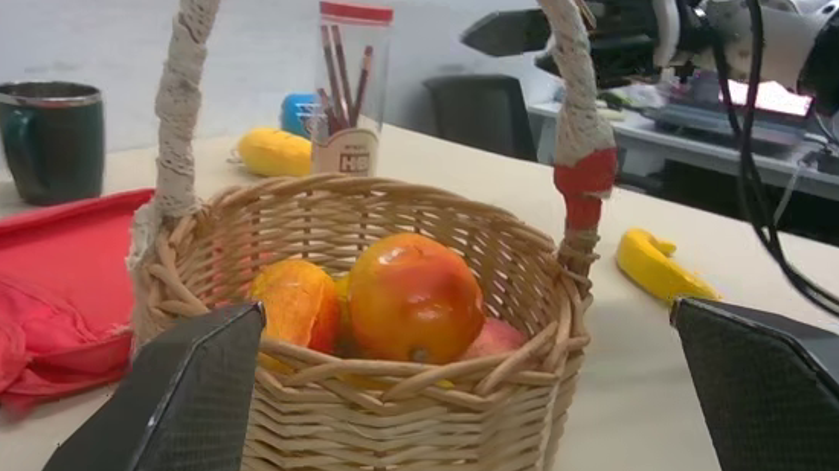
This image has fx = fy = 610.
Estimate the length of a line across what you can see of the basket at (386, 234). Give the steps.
Real span: about 18.2 cm
Edge pixels: (155, 199), (589, 266)
Span in pixels = sqrt((589 - 155)^2 + (266 - 199)^2) = 439 px
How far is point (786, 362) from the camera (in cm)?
7.2
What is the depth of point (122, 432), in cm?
6.1
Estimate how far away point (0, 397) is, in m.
0.308
